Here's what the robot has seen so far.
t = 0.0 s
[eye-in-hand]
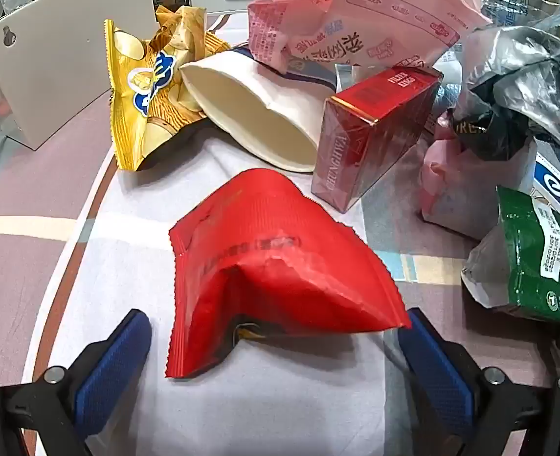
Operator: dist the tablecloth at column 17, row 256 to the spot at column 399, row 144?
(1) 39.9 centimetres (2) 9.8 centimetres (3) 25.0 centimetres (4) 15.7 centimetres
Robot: 3
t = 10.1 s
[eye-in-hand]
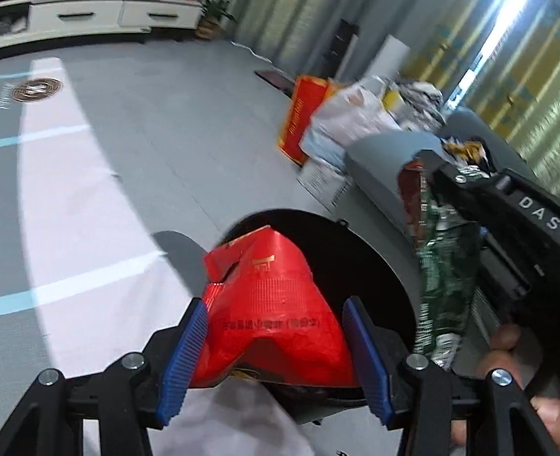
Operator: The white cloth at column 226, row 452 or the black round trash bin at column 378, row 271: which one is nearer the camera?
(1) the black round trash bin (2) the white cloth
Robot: 2
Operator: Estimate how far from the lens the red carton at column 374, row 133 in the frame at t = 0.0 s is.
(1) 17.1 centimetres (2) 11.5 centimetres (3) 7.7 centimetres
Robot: 2
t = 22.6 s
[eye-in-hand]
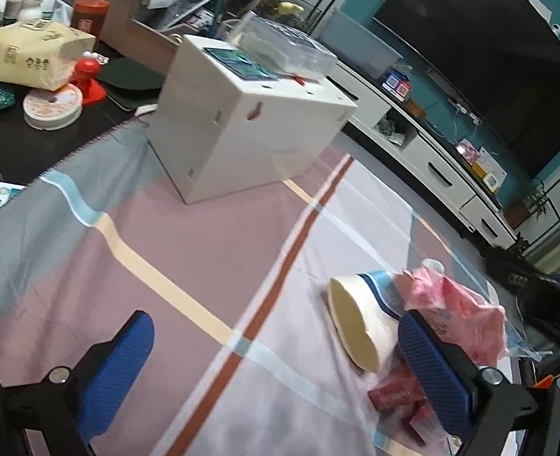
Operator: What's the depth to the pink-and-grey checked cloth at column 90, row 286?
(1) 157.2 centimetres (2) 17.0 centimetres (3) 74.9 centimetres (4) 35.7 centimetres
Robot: 2
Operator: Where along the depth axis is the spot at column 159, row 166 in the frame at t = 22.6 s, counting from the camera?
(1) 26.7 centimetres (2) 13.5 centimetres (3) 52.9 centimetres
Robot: 1
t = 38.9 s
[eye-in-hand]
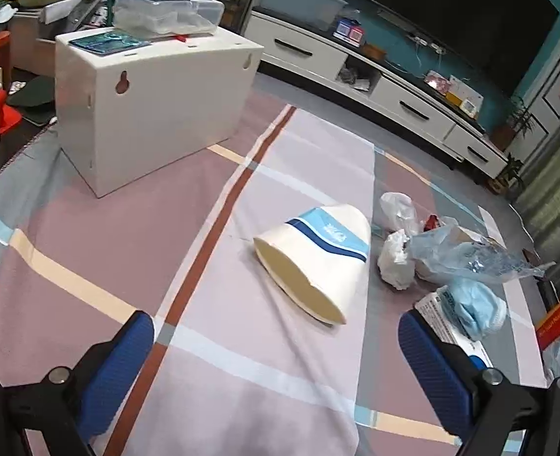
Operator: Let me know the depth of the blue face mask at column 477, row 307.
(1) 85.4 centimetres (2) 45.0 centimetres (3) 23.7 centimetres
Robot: 3
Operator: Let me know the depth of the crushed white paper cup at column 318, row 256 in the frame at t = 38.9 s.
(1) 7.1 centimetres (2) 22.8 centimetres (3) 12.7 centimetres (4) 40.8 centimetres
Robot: 2
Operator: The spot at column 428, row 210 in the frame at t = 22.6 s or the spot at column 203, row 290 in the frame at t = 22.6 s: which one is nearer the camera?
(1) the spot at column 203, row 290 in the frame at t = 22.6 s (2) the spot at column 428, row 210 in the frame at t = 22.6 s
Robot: 1
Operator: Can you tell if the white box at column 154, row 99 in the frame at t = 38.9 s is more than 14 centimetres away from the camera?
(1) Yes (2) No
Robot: 1
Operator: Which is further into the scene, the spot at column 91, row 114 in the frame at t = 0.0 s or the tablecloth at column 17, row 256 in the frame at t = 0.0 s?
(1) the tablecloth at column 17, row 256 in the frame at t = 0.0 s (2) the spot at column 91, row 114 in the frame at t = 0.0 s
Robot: 2
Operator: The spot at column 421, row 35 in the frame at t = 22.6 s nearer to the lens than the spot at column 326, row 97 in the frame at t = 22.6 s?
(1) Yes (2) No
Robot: 2
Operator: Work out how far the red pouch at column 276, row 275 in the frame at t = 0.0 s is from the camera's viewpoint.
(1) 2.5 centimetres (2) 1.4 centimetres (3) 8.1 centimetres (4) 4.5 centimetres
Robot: 3
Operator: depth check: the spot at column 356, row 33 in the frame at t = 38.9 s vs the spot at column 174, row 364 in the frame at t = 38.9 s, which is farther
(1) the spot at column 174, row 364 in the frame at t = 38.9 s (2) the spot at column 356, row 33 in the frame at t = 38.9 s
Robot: 2
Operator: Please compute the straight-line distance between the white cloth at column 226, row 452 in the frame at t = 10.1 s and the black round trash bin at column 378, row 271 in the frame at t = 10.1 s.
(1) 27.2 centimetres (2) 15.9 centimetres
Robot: 1
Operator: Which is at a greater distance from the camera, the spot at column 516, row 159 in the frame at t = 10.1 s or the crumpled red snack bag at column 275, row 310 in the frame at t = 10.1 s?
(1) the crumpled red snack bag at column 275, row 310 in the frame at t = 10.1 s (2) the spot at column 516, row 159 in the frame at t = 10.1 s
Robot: 2
